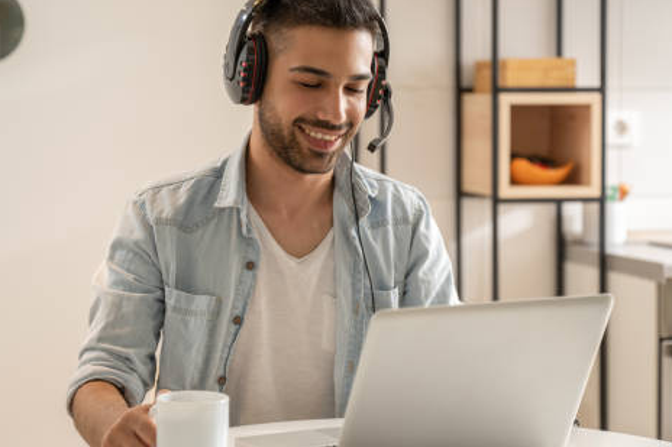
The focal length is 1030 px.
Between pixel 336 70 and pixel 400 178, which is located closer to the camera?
pixel 336 70

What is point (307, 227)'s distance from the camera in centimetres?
173

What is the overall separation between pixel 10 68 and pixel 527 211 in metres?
1.47

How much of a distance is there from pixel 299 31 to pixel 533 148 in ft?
4.77

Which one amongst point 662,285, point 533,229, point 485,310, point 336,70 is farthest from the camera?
point 533,229

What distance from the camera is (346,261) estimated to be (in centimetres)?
169

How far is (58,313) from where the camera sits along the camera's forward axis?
8.94ft

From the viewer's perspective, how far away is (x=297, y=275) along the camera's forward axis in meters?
1.68

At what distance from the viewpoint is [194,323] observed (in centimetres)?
162

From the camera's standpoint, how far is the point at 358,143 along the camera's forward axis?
267 centimetres

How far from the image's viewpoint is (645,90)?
9.77 feet

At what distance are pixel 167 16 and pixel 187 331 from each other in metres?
1.32

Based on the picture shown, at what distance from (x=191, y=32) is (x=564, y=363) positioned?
6.08ft

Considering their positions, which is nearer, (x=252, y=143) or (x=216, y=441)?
(x=216, y=441)

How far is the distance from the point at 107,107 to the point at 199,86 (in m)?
0.25

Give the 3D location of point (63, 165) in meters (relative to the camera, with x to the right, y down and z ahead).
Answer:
(-0.72, -0.15, 2.69)

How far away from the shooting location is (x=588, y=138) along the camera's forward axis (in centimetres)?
271

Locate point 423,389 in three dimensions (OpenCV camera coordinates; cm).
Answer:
(9, 17, 103)

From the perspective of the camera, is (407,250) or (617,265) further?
(617,265)

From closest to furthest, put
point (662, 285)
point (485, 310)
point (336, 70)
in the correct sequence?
point (485, 310) < point (336, 70) < point (662, 285)

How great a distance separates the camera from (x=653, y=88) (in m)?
2.98

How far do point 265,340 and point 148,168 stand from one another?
3.92 ft

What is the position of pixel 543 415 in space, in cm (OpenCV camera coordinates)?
(23, 21, 114)
